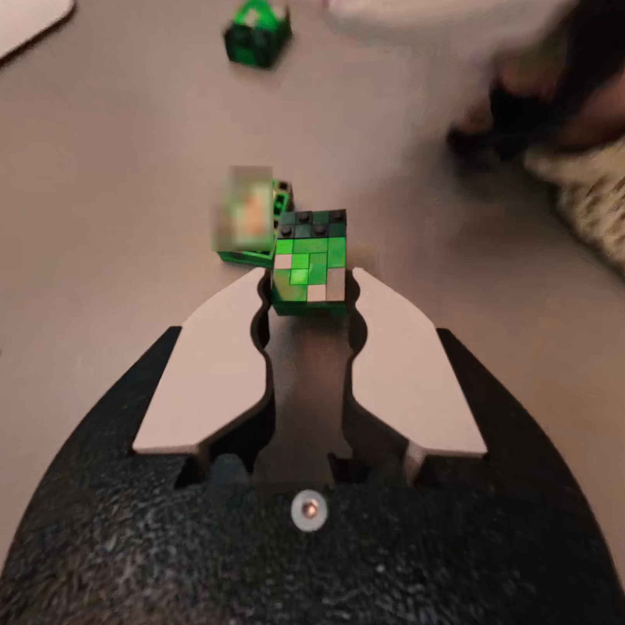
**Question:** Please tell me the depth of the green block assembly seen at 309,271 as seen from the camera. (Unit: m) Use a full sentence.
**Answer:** The green block assembly seen at 309,271 is at a depth of 0.127 metres.

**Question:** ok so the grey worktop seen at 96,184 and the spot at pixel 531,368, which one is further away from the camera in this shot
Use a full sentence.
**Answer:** Out of the grey worktop seen at 96,184 and the spot at pixel 531,368, the one further from the camera is the grey worktop seen at 96,184.

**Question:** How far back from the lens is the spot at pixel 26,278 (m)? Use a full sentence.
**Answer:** The estimated depth of the spot at pixel 26,278 from the camera is 0.171 metres.

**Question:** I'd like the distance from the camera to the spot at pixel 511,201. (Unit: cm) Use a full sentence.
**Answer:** The spot at pixel 511,201 sits 19.1 centimetres from the camera.

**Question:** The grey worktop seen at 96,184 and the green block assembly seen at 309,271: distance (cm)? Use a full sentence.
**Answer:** In the real scene, the grey worktop seen at 96,184 and the green block assembly seen at 309,271 are separated by 16.4 centimetres, point to point.

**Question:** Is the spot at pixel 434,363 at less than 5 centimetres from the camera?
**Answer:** No.

